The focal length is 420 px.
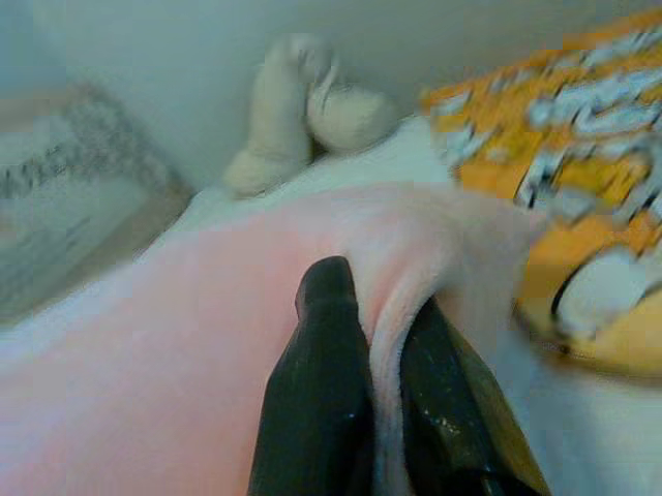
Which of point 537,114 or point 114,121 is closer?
point 537,114

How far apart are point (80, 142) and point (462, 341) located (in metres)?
1.30

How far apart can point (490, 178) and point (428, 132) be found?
32.3cm

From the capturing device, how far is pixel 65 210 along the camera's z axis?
99.8 cm

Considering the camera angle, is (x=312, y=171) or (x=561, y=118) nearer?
(x=561, y=118)

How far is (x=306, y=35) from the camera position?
1002 millimetres

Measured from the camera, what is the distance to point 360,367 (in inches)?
2.40

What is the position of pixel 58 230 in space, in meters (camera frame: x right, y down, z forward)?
(-0.618, -0.032, 0.961)

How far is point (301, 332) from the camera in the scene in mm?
70

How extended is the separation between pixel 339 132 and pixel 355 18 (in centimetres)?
28.4

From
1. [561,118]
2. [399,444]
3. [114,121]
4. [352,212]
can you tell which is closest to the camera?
[399,444]

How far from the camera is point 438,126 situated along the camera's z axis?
88.9 centimetres

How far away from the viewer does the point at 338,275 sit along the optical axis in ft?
0.25

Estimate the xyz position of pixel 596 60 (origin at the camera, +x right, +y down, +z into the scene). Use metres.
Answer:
(0.523, -0.363, 0.826)

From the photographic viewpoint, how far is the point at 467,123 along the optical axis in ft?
2.74

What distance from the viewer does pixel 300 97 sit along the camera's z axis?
973 mm

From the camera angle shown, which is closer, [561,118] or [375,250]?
[375,250]

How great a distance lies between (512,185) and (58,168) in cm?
103.3

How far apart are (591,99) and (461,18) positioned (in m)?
0.42

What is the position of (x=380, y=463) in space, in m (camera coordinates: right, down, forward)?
(0.007, 0.031, 0.059)

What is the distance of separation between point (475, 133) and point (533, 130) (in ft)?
0.37

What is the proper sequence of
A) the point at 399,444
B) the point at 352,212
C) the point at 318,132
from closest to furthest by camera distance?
the point at 399,444 < the point at 352,212 < the point at 318,132

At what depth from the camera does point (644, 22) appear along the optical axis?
90.1 centimetres
